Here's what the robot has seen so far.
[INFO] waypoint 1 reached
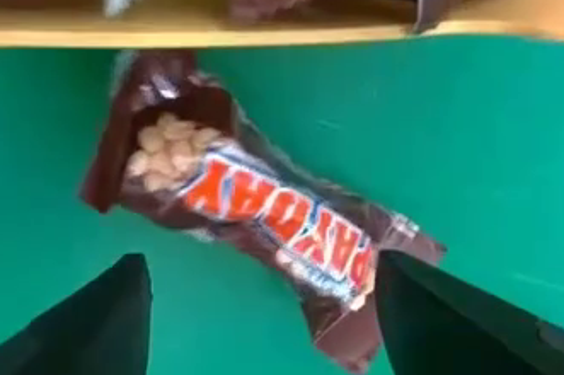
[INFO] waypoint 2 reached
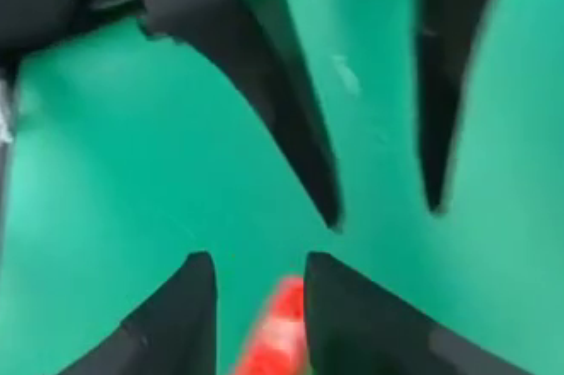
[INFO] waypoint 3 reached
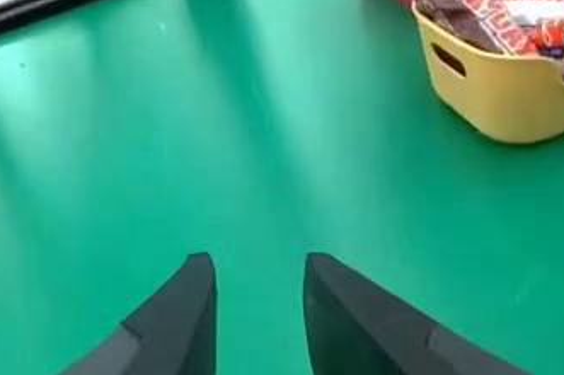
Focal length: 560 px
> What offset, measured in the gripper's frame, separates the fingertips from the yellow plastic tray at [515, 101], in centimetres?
Approximately 13.7 cm right, 0.4 cm up and 16.6 cm forward.
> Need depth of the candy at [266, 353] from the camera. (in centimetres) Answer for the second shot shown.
Maybe 31.6 cm.
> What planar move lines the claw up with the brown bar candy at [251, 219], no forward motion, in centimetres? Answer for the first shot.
Needs 0.0 cm left and 0.6 cm up to point at the brown bar candy at [251, 219].
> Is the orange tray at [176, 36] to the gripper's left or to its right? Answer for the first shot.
For the orange tray at [176, 36], it's left.
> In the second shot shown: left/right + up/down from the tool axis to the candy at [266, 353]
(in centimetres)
2.4 cm right and 14.1 cm down in the gripper's own frame.
